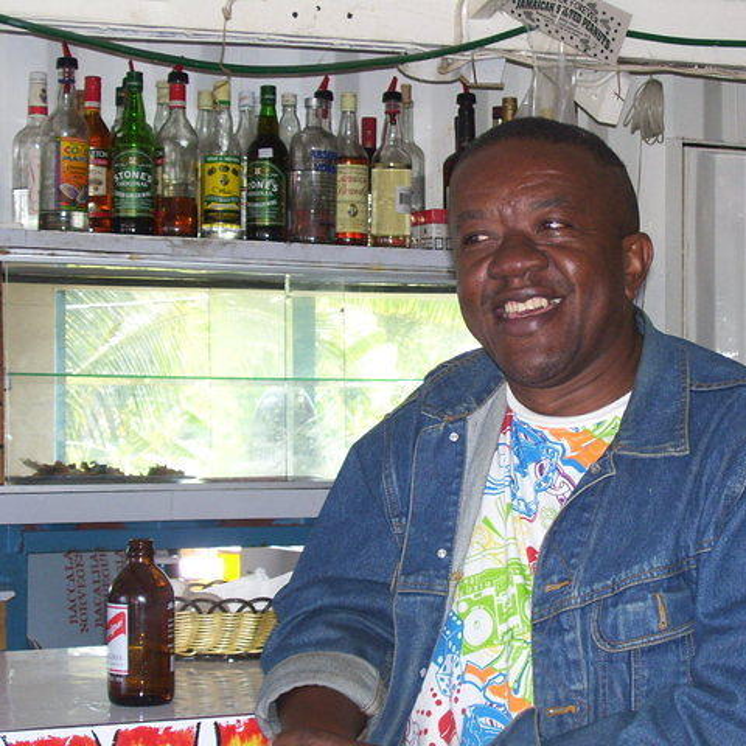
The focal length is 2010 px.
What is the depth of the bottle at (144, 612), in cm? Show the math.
Edge pixels: (138, 538), (140, 706)
Real size: about 16.7 cm
Size in the image = sqrt((140 - 138)^2 + (706 - 538)^2) = 168 px
Depth = focal length * real size / size in the image = 2010 * 16.7 / 168 = 199.8 cm
